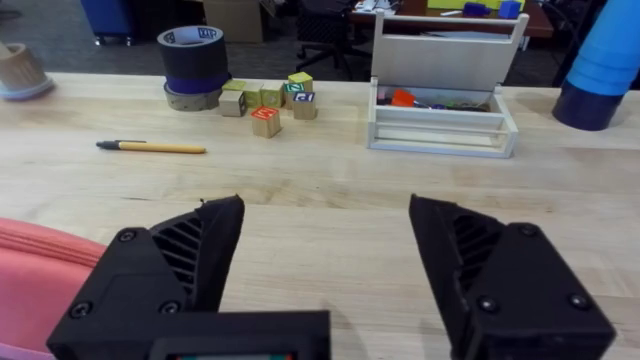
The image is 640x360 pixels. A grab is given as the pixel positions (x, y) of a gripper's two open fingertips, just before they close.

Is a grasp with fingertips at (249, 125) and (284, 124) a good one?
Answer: Yes

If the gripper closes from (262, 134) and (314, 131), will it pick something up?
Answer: No

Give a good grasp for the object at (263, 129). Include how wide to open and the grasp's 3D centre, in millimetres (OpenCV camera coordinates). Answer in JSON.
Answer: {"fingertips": [[241, 127], [292, 124]], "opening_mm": 71, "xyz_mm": [-81, -69, 516]}

